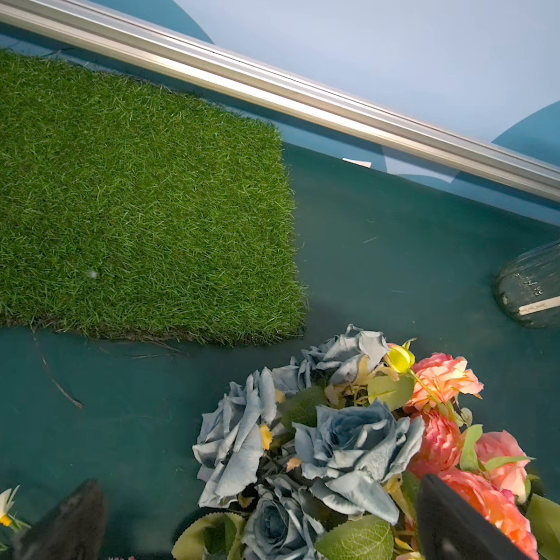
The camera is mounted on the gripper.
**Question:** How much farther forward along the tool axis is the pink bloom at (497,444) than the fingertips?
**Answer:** 0.155 meters

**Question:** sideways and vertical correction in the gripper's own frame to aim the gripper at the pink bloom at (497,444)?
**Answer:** 0.235 meters right, 0.169 meters down

